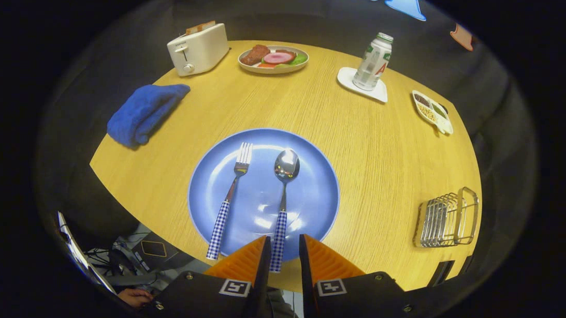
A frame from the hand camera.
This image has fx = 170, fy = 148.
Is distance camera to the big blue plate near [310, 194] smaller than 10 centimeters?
No
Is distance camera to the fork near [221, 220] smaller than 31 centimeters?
Yes
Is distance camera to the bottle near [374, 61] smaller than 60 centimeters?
Yes
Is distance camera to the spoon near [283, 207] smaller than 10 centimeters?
No
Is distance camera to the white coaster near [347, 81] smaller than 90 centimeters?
Yes
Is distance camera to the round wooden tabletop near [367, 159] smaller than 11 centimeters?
No
